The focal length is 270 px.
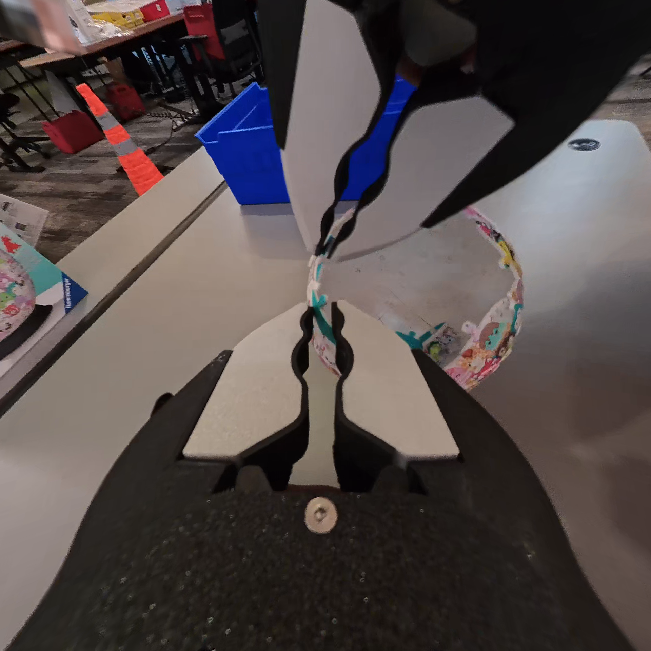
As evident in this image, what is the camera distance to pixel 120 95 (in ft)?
11.26

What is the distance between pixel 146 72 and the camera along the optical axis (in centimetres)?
378.0

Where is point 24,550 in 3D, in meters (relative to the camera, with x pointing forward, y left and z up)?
(0.192, 0.212, -0.158)

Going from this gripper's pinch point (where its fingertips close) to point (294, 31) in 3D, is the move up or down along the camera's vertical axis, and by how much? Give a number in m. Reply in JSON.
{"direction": "up", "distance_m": 0.070}

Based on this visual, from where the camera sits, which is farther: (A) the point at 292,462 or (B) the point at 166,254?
(B) the point at 166,254

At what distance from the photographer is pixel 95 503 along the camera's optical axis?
54mm

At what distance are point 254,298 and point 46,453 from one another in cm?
22.3

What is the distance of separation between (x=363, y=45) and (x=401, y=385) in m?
0.09

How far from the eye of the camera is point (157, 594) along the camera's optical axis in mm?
40

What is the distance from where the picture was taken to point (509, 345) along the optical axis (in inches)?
5.20

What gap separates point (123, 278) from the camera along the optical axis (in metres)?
0.37

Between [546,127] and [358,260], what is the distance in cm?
9.1

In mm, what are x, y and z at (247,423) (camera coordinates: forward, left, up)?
(70, 20, -25)

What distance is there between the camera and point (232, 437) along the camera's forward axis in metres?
0.07

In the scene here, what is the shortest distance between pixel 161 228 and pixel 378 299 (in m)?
0.42

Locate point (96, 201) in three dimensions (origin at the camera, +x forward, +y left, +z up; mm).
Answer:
(2213, 1858, 1007)

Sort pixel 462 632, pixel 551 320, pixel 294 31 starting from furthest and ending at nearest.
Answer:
pixel 551 320
pixel 294 31
pixel 462 632

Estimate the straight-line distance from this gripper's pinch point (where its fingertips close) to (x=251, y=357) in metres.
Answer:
0.06

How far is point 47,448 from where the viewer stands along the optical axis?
0.778ft

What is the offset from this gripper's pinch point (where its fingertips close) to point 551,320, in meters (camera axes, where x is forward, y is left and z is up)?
(0.084, -0.189, -0.006)

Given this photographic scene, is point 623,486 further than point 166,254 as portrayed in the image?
No

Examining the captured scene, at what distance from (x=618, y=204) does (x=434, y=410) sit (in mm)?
388

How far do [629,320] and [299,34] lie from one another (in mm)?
294

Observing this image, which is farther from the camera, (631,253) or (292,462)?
(631,253)

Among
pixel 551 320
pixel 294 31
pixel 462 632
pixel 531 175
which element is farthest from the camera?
pixel 531 175

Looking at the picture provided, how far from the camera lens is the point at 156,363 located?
0.27 metres

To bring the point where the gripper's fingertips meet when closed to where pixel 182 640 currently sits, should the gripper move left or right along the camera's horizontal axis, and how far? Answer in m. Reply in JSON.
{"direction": "left", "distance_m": 0.018}
